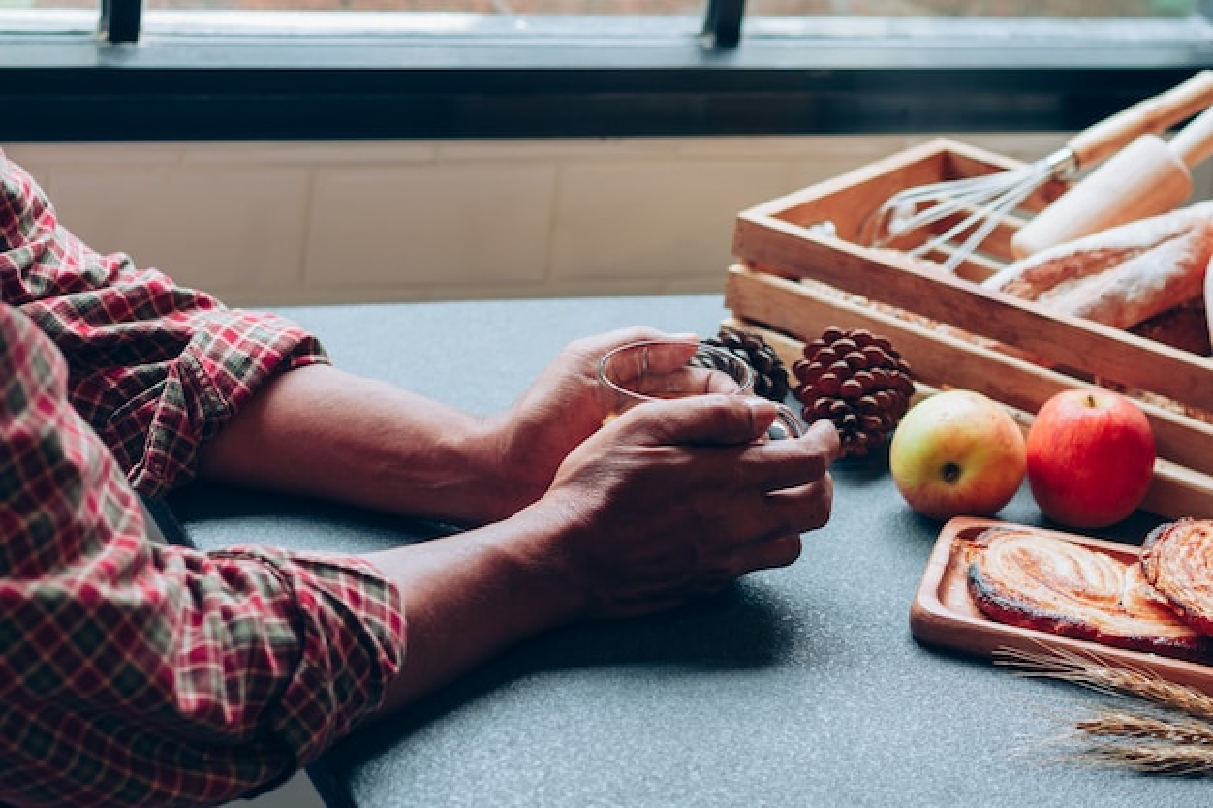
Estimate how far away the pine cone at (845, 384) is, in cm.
132.0
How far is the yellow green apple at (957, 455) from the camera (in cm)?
122.6
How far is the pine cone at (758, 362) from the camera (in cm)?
132.9
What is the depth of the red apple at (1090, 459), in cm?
122.3
